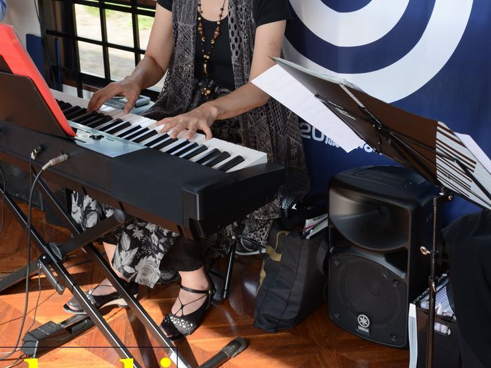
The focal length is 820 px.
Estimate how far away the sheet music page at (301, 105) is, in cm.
175.4
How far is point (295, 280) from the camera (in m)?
2.670
